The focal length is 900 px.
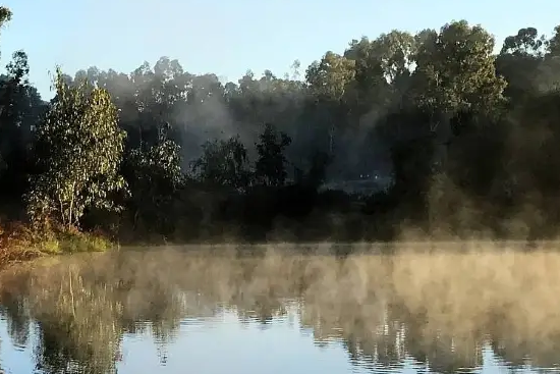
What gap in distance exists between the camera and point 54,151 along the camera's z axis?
42254 millimetres

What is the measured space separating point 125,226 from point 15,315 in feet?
105

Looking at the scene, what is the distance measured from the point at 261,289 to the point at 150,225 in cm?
2942

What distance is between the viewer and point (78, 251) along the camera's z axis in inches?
1669

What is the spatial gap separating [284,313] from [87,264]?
55.4 ft

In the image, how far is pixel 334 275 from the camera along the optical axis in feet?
94.5

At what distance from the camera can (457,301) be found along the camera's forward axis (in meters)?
20.8

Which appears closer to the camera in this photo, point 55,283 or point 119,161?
point 55,283

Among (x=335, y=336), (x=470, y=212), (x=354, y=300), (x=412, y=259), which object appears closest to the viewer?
(x=335, y=336)

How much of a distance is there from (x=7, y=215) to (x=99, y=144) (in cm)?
568

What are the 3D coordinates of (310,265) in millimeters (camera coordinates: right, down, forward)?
(1124, 2936, 33450)

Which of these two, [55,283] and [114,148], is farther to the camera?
[114,148]

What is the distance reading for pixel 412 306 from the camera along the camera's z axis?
2001 cm

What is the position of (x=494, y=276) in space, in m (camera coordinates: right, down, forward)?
(6.49, 2.71, 26.77)

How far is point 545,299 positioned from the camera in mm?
20787

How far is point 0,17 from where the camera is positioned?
171 ft

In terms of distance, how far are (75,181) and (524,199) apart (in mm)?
24645

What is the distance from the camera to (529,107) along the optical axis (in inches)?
2195

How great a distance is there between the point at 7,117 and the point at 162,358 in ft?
206

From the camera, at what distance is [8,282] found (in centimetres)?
2723

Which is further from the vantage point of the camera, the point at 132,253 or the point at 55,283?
the point at 132,253

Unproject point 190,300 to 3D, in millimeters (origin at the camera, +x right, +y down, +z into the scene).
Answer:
(-2225, 2827, 22426)

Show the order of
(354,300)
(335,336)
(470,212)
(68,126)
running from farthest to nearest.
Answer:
(470,212) > (68,126) > (354,300) > (335,336)
